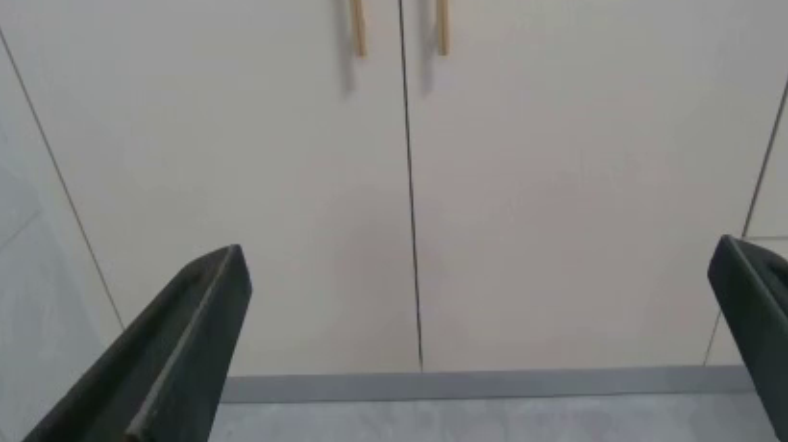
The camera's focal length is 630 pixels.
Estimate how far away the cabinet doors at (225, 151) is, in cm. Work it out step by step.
Physical size: about 39.9 cm
Edge pixels: (57, 161), (406, 141)
Size in the image = sqrt((406 - 57)^2 + (161 - 141)^2) = 350 px
Depth = focal length * physical size / size in the image = 630 * 39.9 / 350 = 71.8 cm
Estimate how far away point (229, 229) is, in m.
0.770
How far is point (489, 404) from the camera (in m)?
1.016
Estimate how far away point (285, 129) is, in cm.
69.3
